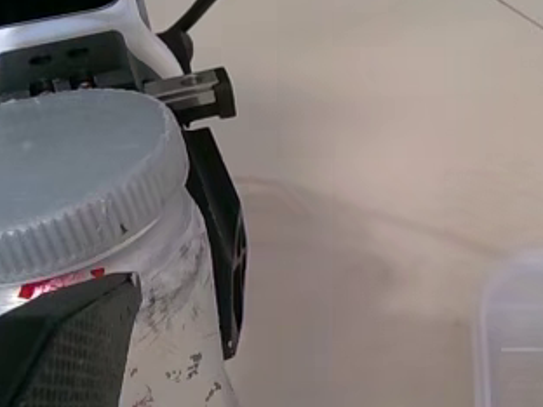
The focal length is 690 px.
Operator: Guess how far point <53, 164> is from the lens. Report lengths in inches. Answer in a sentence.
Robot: Looking through the camera, point <53, 164> is about 4.7 inches away.
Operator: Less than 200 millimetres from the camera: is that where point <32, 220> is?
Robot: yes
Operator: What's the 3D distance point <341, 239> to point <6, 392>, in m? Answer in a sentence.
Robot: The estimated distance from point <6, 392> to point <341, 239> is 0.274 metres.
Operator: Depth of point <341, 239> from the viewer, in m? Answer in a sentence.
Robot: Along the camera's viewing axis, point <341, 239> is 0.333 metres out.
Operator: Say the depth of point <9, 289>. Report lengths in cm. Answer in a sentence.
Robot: The depth of point <9, 289> is 11.3 centimetres.
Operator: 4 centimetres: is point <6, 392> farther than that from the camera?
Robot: yes
